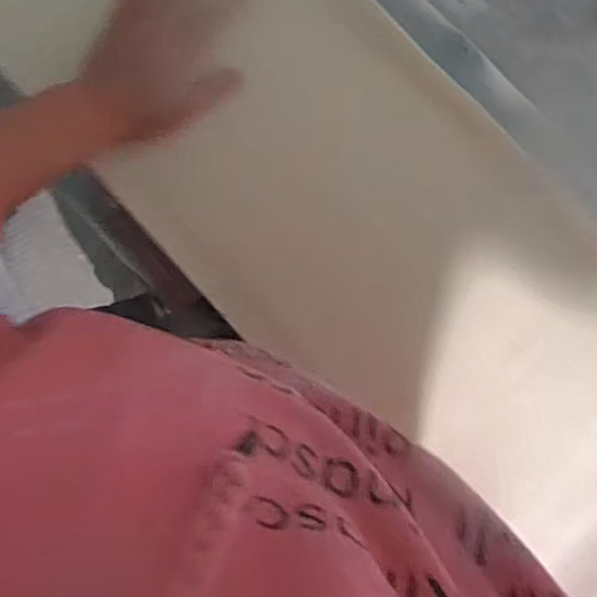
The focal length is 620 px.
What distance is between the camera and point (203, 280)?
0.488 metres

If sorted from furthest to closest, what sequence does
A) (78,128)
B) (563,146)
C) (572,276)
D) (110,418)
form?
(563,146)
(572,276)
(78,128)
(110,418)

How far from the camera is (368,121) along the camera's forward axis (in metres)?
0.477

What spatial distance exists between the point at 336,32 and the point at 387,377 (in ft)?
0.886

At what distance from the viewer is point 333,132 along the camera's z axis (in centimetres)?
48.1

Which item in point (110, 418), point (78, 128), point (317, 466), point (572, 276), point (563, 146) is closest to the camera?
point (110, 418)

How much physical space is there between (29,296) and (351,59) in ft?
3.824

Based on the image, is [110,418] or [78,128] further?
[78,128]

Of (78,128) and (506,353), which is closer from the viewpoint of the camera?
(78,128)

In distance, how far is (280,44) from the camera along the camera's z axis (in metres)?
0.454

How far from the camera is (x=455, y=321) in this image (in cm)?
49.1

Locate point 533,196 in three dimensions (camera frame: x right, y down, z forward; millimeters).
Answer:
(174, -79, 453)

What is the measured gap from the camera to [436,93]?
459 mm

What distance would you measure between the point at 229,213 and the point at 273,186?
0.133 feet

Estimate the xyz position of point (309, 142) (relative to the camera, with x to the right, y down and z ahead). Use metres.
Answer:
(0.009, -0.128, 0.482)

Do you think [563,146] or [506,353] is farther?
[563,146]

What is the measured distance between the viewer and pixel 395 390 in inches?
19.78

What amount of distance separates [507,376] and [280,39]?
30.7 cm

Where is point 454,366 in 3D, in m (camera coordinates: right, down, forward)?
(0.118, 0.044, 0.494)

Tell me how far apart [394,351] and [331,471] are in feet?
0.748

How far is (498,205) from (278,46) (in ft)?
0.684

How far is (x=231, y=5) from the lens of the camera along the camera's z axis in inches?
17.27

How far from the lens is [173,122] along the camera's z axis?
451mm
